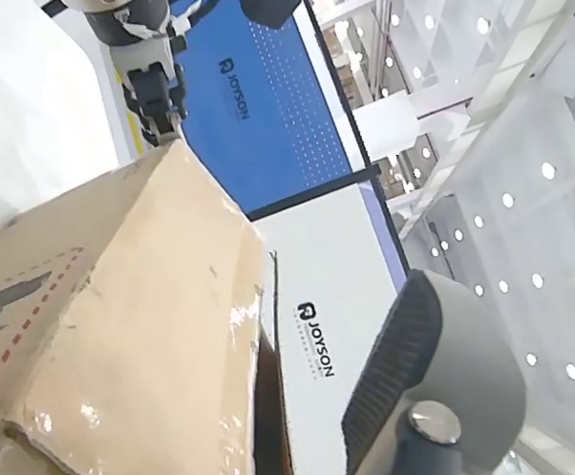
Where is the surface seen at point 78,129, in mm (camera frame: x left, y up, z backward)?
(273, 134, -574)

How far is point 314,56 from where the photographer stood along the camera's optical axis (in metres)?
2.646

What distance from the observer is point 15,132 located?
0.437 metres

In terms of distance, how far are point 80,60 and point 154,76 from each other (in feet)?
1.275

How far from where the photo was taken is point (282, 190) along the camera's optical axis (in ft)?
8.443

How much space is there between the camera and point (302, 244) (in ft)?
8.272

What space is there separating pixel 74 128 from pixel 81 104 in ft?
0.199

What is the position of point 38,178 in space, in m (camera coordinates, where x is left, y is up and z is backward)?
(0.260, 0.056, -0.449)

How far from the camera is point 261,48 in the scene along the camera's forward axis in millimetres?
2698

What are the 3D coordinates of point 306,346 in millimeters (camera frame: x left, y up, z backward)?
(-81, -608, -2444)

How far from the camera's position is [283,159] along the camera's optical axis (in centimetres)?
259.5

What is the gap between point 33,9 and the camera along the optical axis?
1.851 feet

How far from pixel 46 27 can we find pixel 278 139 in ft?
6.750

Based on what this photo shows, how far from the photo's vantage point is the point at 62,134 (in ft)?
1.735

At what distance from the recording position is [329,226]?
8.243 ft
